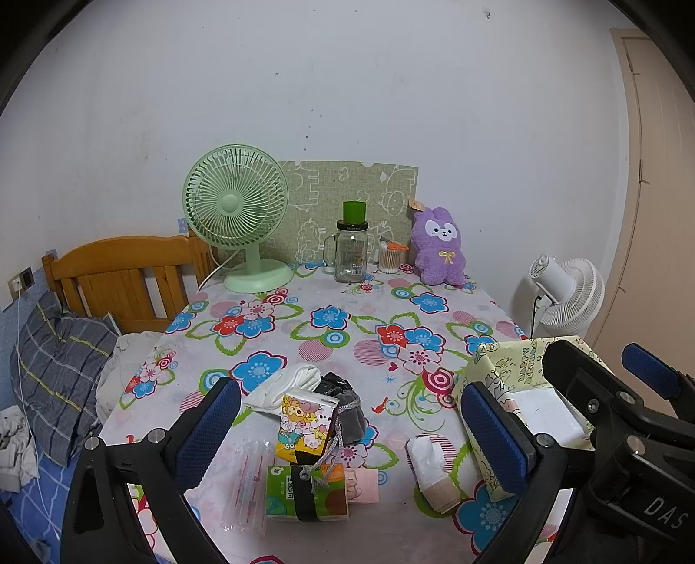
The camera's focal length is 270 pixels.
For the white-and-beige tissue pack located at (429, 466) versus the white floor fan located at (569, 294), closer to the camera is the white-and-beige tissue pack.
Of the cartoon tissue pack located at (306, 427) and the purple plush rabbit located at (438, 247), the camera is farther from the purple plush rabbit.
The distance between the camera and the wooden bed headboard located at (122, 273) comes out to 0.658 m.
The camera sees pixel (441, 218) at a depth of 0.672 m.
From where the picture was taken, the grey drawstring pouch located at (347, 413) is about 0.251 m away.
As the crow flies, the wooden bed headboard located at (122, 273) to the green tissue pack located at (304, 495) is 0.911 m.
